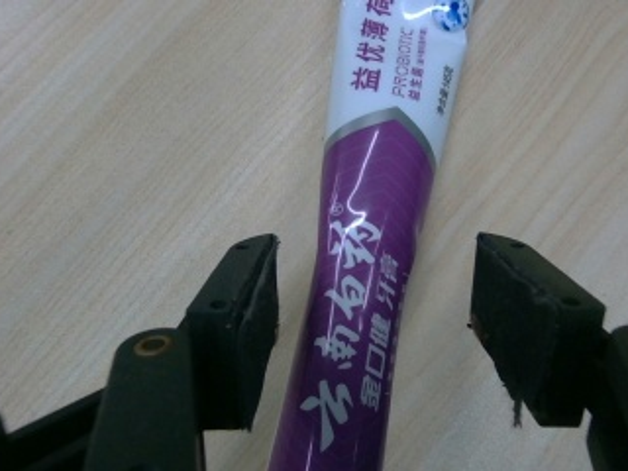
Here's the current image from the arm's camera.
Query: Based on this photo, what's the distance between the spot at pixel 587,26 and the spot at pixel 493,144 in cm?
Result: Approx. 5.7 cm.
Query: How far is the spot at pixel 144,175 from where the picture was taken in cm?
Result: Approx. 13.9 cm.
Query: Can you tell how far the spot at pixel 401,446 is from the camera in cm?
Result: Approx. 12.7 cm.
